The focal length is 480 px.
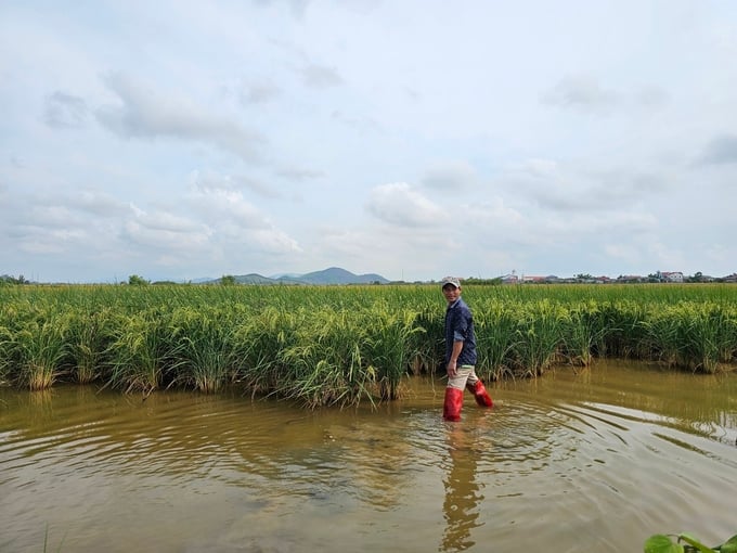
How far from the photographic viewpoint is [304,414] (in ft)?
21.7

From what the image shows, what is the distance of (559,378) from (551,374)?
0.43 metres

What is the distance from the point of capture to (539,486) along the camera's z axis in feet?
14.0

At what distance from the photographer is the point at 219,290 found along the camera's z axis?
43.9 feet

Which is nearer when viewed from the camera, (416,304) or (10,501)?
(10,501)

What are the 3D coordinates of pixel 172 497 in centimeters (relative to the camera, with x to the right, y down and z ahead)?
(-168, 190, 412)

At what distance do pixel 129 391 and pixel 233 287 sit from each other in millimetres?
6213

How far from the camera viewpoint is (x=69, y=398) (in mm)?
7672

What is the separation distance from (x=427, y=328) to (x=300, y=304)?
126 inches

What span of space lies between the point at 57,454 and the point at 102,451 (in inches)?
17.0

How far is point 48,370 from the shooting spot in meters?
8.20

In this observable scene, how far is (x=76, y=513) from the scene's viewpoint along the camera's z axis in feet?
12.6

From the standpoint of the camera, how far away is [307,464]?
4.81 metres

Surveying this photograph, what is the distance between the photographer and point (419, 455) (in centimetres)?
503

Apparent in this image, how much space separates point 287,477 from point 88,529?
5.29 feet

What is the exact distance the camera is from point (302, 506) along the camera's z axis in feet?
12.8

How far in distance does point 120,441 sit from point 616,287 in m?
19.1

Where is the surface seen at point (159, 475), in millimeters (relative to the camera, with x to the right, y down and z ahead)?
(-2001, 1907, 4598)

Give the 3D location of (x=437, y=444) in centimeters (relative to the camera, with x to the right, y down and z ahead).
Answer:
(77, 188, 539)

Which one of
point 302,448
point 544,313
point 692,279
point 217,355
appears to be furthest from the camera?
point 692,279

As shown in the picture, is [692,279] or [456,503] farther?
[692,279]

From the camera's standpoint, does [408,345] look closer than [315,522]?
No

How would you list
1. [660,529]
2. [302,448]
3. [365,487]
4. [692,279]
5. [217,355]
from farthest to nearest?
[692,279] → [217,355] → [302,448] → [365,487] → [660,529]
